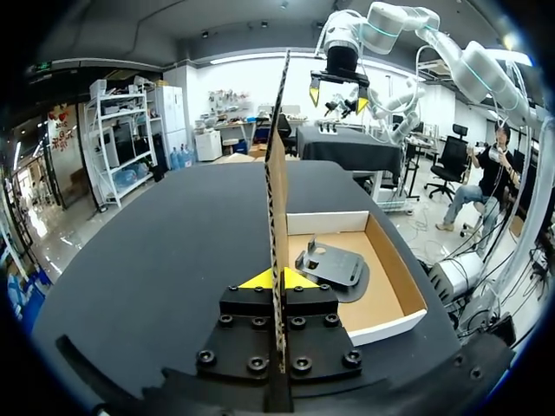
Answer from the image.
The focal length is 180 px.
Between the surface at (172, 121) and the stand located at (334, 264), the one that comes first in depth is the stand located at (334, 264).
The surface at (412, 152) has a depth from the camera of 2.9 m.
In this image, the depth of the surface at (319, 152) is roughly 1.1 m.
